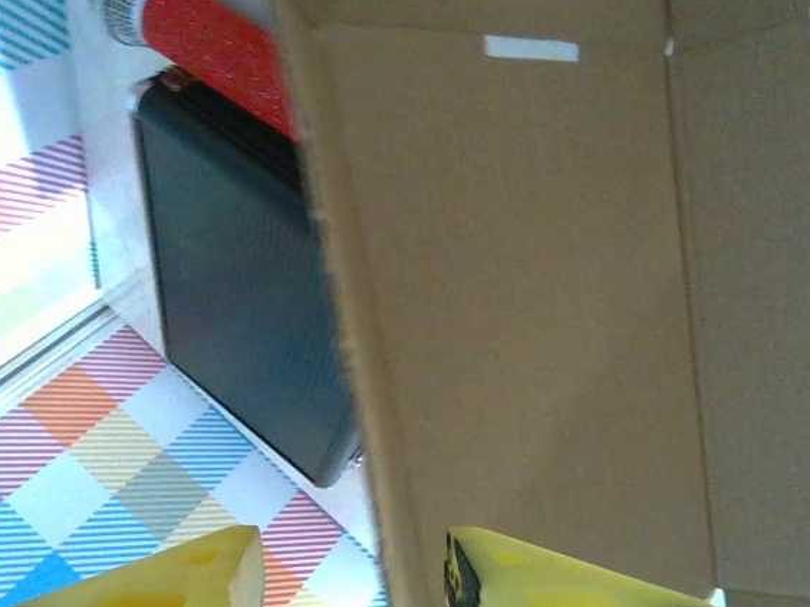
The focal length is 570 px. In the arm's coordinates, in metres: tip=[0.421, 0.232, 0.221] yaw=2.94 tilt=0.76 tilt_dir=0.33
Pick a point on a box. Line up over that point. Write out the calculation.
Box: pixel (559, 182)
Where the gripper would land: (689, 137)
Gap right in the picture ≈ -0.023 m
Gap up in the picture ≈ 0.001 m
Picture right, in the arm's axes = (cos(yaw), sin(yaw)) = (cos(2.94), sin(2.94)) = (-0.980, 0.200)
Picture up, in the arm's axes = (-sin(yaw), cos(yaw)) = (-0.200, -0.980)
Move = gap right × picture right + gap up × picture up = -0.023 × (-0.980, 0.200) + 0.001 × (-0.200, -0.980) = (0.022, -0.006) m
New position = tip + move = (0.421, 0.232) + (0.022, -0.006) = (0.443, 0.226) m
Distance to move = √(0.022² + (-0.006)²) = 0.023 m
Lined up before moving (within 0.02 m)? 0.023 ≥ 0.02, so no
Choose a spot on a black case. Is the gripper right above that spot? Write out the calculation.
Black case: pixel (243, 290)
Where the gripper would land: (689, 137)
Gap right in the picture ≈ -0.199 m
Gap up in the picture ≈ -0.144 m
Picture right, in the arm's axes = (cos(yaw), sin(yaw)) = (cos(2.94), sin(2.94)) = (-0.980, 0.200)
Picture up, in the arm's axes = (-sin(yaw), cos(yaw)) = (-0.200, -0.980)
Move = gap right × picture right + gap up × picture up = -0.199 × (-0.980, 0.200) + (-0.144) × (-0.200, -0.980) = (0.224, 0.101) m
New position = tip + move = (0.421, 0.232) + (0.224, 0.101) = (0.645, 0.333) m
Distance to move = √(0.224² + 0.101²) = 0.246 m
Lined up (within 0.02 m)? 0.246 ≥ 0.02, so no
